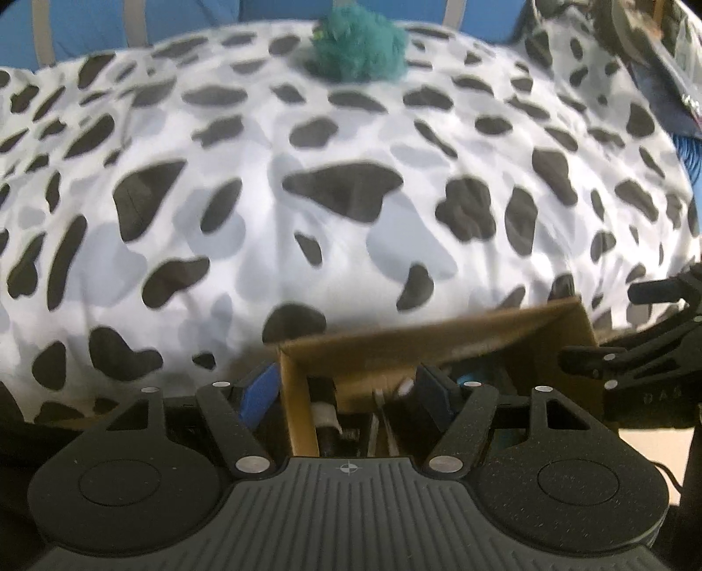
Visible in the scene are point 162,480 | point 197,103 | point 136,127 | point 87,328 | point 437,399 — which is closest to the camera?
point 162,480

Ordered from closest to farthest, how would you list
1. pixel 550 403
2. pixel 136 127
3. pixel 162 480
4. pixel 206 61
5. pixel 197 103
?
pixel 162 480, pixel 550 403, pixel 136 127, pixel 197 103, pixel 206 61

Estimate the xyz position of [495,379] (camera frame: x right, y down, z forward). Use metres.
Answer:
(0.171, 0.101, 0.344)

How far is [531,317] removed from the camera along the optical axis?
24.1 centimetres

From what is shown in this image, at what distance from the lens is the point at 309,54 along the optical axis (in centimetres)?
40.4

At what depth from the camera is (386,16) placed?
455 millimetres

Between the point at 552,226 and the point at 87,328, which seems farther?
the point at 552,226

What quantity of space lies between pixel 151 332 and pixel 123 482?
0.217m

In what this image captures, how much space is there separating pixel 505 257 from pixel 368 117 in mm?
214

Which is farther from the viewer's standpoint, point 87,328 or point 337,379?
point 337,379

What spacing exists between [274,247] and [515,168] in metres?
0.283

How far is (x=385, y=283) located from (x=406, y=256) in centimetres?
3.0

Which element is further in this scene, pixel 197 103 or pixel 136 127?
pixel 197 103

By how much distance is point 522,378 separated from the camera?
317 mm

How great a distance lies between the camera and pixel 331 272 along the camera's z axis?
0.255 meters

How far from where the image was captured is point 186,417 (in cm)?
8.3

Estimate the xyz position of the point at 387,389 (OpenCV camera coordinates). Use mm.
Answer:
(42, 106, 346)

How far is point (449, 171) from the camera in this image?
1.002 feet

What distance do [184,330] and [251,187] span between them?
0.133 m

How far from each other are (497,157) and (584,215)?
4.95 inches

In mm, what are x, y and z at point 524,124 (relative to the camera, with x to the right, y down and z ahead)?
(234, -224, 346)

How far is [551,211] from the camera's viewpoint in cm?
30.2

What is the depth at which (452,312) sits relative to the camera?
0.912 ft
